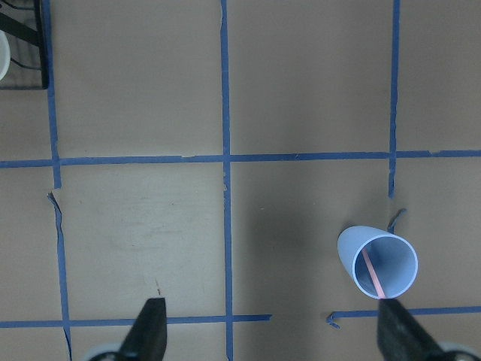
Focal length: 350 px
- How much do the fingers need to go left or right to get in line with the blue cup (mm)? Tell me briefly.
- Roughly 188 millimeters right.
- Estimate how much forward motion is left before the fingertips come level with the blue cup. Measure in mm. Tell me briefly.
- Roughly 296 millimeters.
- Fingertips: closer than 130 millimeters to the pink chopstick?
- No.
